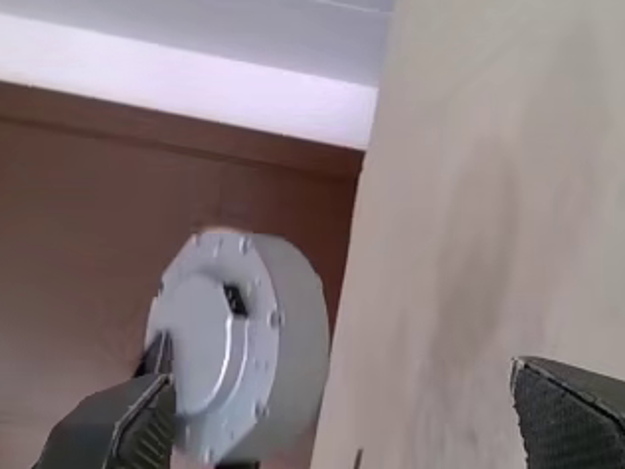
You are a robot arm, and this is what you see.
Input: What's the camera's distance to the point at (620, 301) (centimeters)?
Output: 23.4 cm
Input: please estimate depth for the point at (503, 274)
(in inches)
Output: 12.6 in
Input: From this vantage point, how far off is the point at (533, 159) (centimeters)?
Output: 32.1 cm
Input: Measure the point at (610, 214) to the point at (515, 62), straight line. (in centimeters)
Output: 13.7 cm
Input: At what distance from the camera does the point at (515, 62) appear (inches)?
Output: 14.5 in
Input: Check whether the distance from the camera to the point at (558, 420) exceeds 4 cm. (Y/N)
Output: Y
